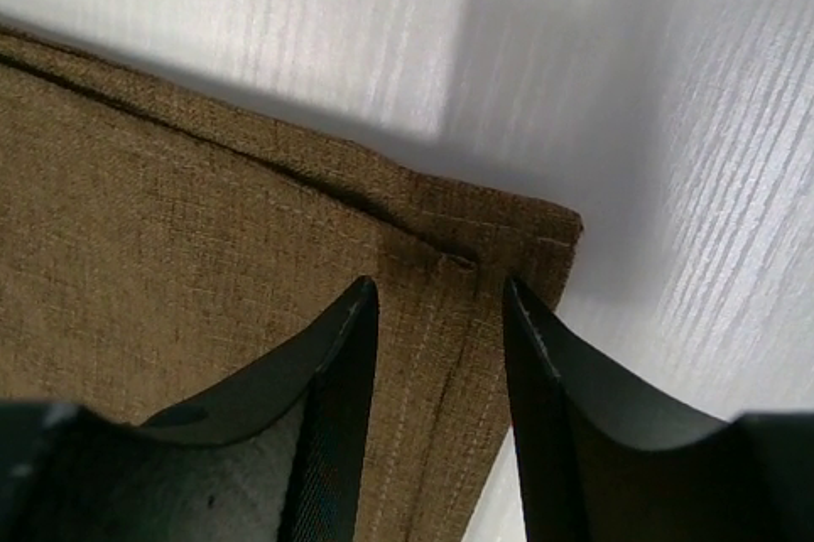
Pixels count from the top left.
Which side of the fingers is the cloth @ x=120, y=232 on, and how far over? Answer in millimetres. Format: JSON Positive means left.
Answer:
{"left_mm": 88}
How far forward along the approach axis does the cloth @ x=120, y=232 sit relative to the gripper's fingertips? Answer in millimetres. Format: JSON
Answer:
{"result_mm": 30}
